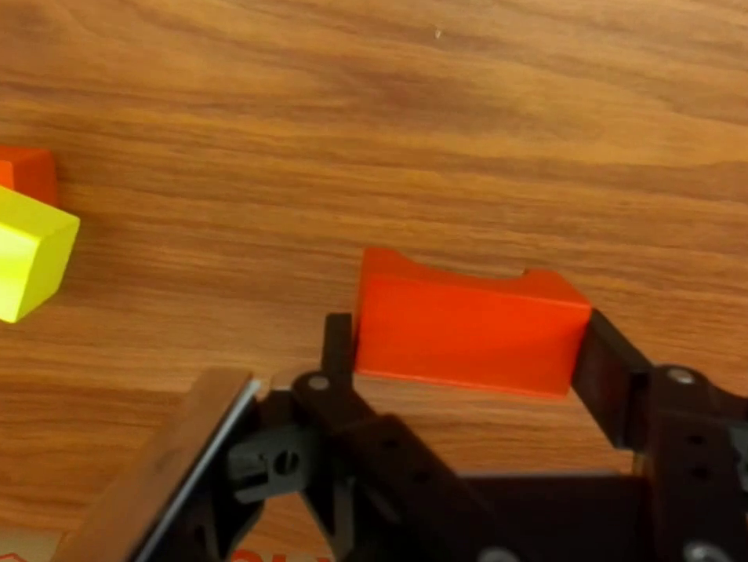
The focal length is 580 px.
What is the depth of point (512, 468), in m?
0.263
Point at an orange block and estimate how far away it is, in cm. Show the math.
Position in the image: (454, 329)
Edge pixels: (357, 309), (582, 339)
Size in pixels = sqrt((582 - 357)^2 + (339 - 309)^2) = 227 px
Real size ≈ 5.9 cm
Depth = focal length * real size / size in pixels = 580 * 5.9 / 227 = 15.1 cm
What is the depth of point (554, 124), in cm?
21.3
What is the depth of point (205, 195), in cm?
21.9
